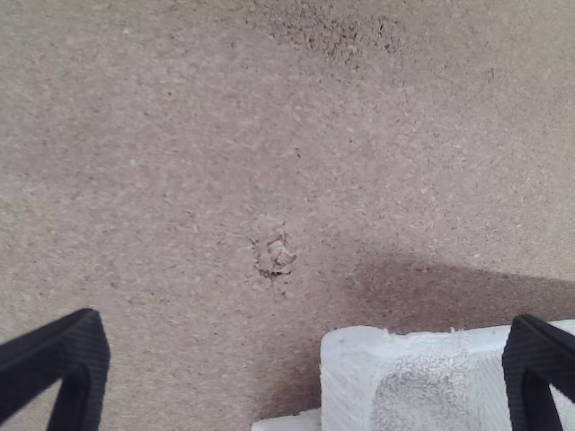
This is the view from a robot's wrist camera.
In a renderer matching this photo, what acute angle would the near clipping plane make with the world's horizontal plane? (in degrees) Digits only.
17

